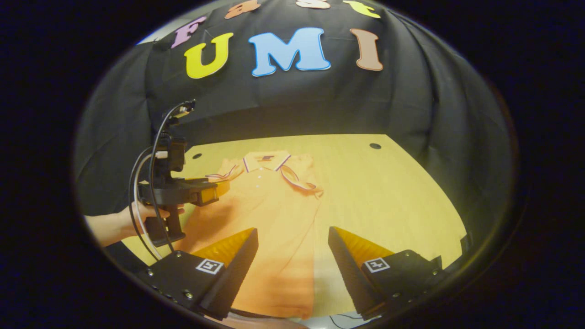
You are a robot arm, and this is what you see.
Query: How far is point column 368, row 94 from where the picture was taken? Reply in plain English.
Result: Approximately 54cm.
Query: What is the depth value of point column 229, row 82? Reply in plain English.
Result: Around 52cm.
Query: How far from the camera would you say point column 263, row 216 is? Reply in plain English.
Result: It's 32cm away.
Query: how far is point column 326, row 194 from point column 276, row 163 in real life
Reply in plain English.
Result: Roughly 21cm.
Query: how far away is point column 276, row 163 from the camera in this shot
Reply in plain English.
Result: Its depth is about 49cm.
